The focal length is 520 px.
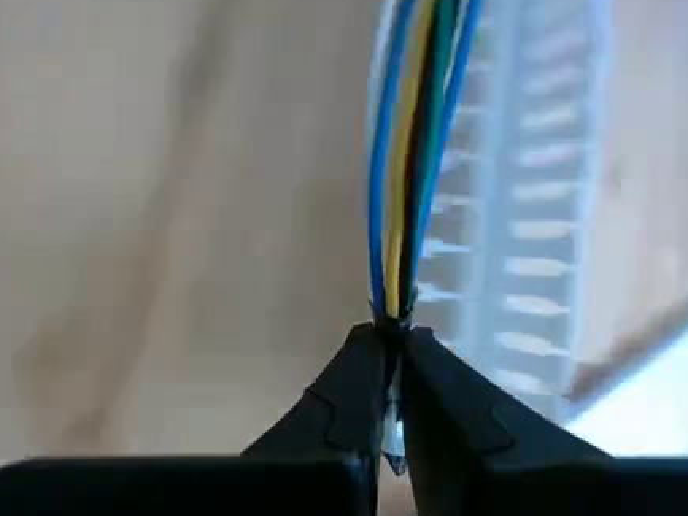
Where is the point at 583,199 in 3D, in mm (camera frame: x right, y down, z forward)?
(111, -27, 238)

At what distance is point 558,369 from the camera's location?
234 millimetres

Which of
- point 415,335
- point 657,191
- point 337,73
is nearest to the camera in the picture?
point 415,335

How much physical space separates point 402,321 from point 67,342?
0.101 m

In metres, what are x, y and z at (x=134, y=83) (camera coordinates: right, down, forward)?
(-0.062, -0.052, 0.152)

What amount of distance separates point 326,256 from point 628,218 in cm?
16.4

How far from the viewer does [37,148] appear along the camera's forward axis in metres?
0.141

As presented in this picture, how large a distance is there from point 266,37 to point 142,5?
0.126 ft

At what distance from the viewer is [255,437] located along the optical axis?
0.171m

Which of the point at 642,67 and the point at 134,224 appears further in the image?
the point at 642,67

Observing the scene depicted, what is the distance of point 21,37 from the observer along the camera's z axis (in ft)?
0.455

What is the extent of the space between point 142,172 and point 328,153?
0.203 ft

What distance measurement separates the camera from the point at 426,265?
200 mm

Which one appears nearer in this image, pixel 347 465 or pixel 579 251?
pixel 347 465

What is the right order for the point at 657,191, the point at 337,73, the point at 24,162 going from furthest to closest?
the point at 657,191 > the point at 337,73 > the point at 24,162

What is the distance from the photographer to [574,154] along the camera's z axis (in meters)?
0.235

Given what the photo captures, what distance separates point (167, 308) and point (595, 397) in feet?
0.637

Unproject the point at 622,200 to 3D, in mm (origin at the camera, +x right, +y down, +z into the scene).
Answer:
(136, -28, 251)

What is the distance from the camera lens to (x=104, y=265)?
149 millimetres

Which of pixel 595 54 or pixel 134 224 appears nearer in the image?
pixel 134 224

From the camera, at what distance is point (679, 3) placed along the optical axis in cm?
26.7

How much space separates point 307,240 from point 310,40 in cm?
6.8

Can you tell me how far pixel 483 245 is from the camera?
212 mm
